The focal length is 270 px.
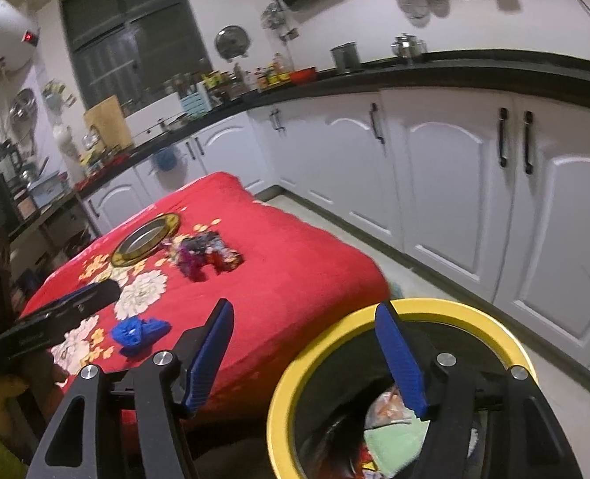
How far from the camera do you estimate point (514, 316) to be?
54.2 centimetres

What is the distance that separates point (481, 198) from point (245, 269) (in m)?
0.544

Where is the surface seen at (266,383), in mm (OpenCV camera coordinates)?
(-31, 154, 258)

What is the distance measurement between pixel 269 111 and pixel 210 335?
1.448 metres

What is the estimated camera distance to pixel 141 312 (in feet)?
1.120

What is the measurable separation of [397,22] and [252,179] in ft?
4.390

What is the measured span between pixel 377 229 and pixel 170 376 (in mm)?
1024

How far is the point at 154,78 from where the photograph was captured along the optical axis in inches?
68.04

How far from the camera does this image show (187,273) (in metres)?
0.371

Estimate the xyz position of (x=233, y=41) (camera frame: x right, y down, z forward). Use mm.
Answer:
(-527, -1647, 1766)

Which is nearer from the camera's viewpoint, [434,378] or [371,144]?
[434,378]

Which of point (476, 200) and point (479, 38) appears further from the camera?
point (479, 38)

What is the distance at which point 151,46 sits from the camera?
1606 millimetres

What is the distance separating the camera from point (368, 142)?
79.5 cm

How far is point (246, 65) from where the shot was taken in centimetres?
191.0

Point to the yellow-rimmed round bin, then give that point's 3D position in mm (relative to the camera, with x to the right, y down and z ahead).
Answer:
(282, 393), at (-14, 160, 248)

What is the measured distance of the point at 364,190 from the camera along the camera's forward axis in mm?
974

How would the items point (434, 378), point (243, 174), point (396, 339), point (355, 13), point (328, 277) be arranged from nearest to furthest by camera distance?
1. point (434, 378)
2. point (396, 339)
3. point (328, 277)
4. point (355, 13)
5. point (243, 174)
